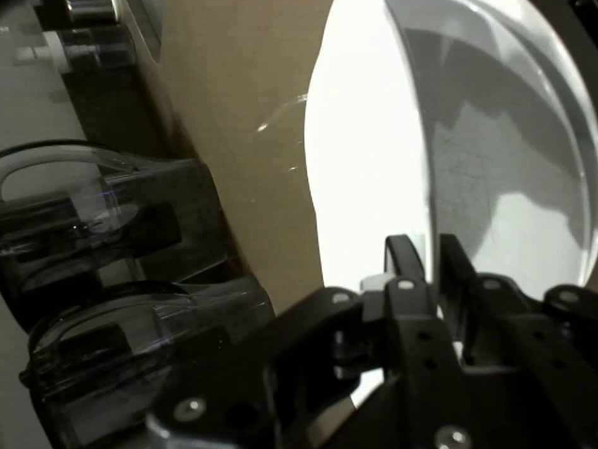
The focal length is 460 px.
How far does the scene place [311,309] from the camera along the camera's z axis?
0.116 meters

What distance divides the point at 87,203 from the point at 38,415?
22.8 centimetres

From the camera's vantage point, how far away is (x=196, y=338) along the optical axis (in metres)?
0.544

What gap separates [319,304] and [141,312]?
45.1 centimetres

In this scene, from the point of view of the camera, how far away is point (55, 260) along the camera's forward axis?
0.549m

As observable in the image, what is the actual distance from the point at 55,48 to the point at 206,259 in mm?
379

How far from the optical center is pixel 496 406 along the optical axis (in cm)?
8.4

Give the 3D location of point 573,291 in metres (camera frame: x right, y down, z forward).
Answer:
(0.073, 0.018, 0.117)

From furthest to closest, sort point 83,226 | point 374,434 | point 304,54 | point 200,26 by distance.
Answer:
point 83,226 → point 200,26 → point 304,54 → point 374,434

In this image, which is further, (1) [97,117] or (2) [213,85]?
(1) [97,117]

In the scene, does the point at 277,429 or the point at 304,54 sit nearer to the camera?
the point at 277,429

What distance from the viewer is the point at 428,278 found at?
0.459 feet

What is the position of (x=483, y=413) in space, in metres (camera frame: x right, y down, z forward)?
(0.032, 0.033, 0.078)

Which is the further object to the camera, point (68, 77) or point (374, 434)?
point (68, 77)

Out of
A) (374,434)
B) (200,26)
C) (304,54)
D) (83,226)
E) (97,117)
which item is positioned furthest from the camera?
(97,117)

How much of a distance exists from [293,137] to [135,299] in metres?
0.256

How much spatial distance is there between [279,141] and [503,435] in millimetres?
368

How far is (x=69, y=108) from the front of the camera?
77.2 cm

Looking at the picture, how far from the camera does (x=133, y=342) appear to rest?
51.6cm

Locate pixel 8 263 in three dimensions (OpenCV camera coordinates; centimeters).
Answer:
(-30.4, 4.1, 52.0)

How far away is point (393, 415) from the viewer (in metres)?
0.084

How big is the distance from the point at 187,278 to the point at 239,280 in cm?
9.3

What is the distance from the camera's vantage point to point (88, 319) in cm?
49.2
